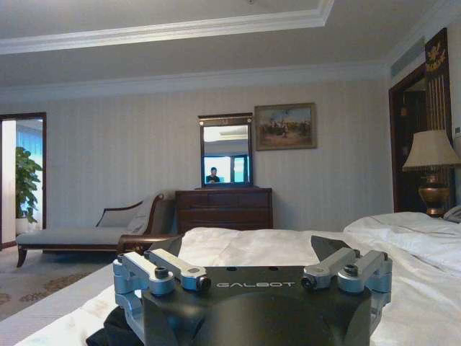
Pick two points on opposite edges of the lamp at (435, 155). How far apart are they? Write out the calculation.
Physical size ≈ 57.3 cm
Edges: (421, 197), (444, 130)
Size in pixels = √((444 − 421)² + (197 − 130)²) = 71 px
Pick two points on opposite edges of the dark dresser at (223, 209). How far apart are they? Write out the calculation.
Physical size ≈ 111.3 cm
Edges: (177, 211), (271, 207)
Size in pixels = √((271 − 177)² + (211 − 207)²) = 94 px
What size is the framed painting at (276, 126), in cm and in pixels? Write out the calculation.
Physical size ≈ 78.0 cm
Edges: (256, 128), (315, 125)
Size in pixels = √((315 − 256)² + (128 − 125)²) = 59 px
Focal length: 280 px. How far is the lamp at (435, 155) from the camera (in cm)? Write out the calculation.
Distance = focal length × physical size / size in pixels = 280 × 57.3 / 71 = 226.0 cm
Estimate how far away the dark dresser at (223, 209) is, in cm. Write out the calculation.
Distance = focal length × physical size / size in pixels = 280 × 111.3 / 94 = 331.5 cm
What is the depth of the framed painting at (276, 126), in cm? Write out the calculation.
Distance = focal length × physical size / size in pixels = 280 × 78.0 / 59 = 370.2 cm
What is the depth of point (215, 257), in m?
1.082
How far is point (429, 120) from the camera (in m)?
2.705
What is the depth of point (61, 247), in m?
3.325
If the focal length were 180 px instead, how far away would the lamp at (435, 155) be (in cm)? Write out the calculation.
Distance = focal length × physical size / size in pixels = 180 × 57.3 / 71 = 145.3 cm
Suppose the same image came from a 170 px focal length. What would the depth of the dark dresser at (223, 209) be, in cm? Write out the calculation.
Distance = focal length × physical size / size in pixels = 170 × 111.3 / 94 = 201.3 cm
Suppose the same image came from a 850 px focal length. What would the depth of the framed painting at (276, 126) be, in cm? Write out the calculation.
Distance = focal length × physical size / size in pixels = 850 × 78.0 / 59 = 1123.7 cm
